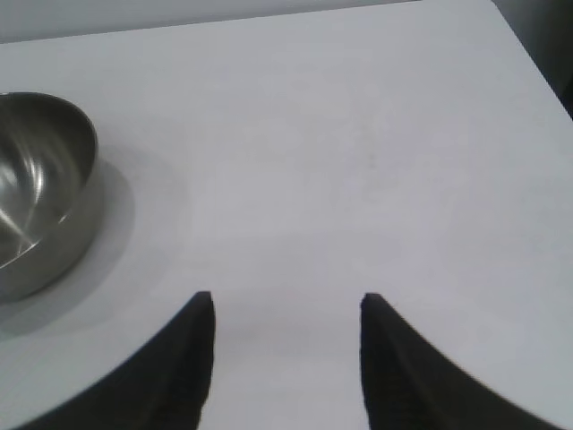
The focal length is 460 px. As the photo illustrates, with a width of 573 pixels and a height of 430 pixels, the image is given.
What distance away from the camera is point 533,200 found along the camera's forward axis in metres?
0.39

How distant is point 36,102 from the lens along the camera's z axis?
1.427 feet

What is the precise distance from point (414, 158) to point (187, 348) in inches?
14.92

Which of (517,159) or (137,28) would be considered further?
(137,28)

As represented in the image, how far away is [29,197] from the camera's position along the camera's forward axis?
1.445 feet

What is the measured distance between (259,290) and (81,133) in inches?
8.56

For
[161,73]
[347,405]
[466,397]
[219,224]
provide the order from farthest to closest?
[161,73] > [219,224] > [347,405] > [466,397]

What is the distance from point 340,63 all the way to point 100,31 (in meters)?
0.38

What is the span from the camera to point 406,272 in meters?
0.36

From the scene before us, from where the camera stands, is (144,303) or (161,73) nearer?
(144,303)

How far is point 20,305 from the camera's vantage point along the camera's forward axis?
37.5cm

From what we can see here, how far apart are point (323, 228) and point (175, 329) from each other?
0.30m

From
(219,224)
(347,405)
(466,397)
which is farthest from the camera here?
(219,224)

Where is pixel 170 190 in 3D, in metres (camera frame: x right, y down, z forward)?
(-0.114, -0.014, 0.442)

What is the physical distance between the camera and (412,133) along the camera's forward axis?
46.0 centimetres

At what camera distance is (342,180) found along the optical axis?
1.406ft

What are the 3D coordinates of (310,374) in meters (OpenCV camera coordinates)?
(0.014, 0.117, 0.318)

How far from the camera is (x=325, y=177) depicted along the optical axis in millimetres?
432

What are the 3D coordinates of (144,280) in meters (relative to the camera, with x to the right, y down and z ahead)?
(-0.119, 0.062, 0.379)

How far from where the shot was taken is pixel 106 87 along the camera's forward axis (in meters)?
0.56

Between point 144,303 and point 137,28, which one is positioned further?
point 137,28

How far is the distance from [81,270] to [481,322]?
0.32 meters

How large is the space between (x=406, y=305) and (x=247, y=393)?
13.1 centimetres
